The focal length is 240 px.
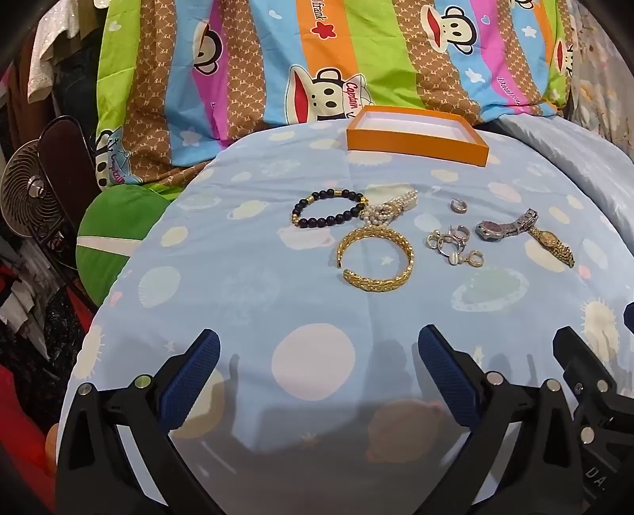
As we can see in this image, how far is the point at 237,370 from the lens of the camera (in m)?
0.13

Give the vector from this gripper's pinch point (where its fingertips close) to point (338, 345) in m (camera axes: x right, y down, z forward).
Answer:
(0.013, 0.016, 0.003)

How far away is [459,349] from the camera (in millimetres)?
117

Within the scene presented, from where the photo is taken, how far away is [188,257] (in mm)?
206

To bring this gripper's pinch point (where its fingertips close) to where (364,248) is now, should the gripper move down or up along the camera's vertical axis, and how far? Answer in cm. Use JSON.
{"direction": "up", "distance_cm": 4.1}

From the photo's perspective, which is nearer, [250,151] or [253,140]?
[250,151]

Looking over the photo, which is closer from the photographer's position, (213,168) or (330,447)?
(330,447)

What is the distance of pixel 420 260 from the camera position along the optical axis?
16.9 cm

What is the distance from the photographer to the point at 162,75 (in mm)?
357

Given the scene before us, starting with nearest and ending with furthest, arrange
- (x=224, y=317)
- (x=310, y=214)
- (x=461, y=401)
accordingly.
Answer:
1. (x=461, y=401)
2. (x=224, y=317)
3. (x=310, y=214)

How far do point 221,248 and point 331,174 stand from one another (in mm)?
152

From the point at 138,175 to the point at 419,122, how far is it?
2.106ft

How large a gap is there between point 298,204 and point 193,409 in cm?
19.5

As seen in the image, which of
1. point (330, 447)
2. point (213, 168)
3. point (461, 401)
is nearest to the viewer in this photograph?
point (461, 401)

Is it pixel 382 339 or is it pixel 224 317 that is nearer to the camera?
pixel 382 339

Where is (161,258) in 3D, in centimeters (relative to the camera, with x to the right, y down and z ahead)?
(-15.6, 0.1, 21.1)

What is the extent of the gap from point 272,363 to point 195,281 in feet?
0.33

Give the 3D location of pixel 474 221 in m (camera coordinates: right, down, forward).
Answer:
(0.145, -0.033, 0.190)

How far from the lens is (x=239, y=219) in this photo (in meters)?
0.24

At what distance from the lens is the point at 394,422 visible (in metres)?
0.10

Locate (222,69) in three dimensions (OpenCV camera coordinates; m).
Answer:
(-0.269, -0.534, 0.505)

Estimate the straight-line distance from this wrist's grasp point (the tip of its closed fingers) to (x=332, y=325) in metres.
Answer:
0.02

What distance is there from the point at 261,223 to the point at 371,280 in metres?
0.12

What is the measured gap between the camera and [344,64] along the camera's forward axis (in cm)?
46.5

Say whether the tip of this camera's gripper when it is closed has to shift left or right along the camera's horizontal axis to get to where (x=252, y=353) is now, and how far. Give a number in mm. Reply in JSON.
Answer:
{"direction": "left", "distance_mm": 39}

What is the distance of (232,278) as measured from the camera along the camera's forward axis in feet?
0.59

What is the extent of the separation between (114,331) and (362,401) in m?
0.21
